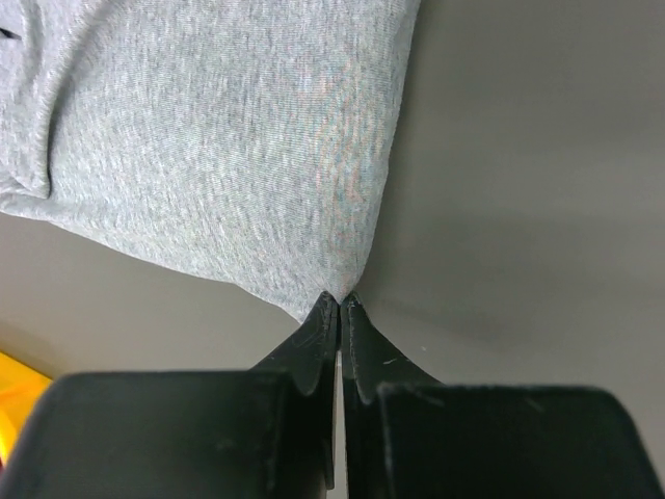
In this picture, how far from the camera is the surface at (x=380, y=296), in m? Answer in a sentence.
The surface at (x=380, y=296) sits 0.165 m from the camera.
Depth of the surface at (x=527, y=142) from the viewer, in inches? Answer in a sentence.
The surface at (x=527, y=142) is at a depth of 4.8 in.
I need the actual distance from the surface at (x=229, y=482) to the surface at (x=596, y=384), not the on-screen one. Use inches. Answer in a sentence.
Measured point to point, the surface at (x=229, y=482) and the surface at (x=596, y=384) are 5.5 in apart.
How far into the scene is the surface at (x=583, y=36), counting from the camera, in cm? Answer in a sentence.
From where the picture was taken, the surface at (x=583, y=36) is about 10.9 cm away.
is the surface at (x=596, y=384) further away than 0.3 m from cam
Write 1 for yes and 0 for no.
0
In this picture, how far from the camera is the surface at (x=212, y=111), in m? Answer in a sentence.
From the lens, the surface at (x=212, y=111) is about 0.152 m away.
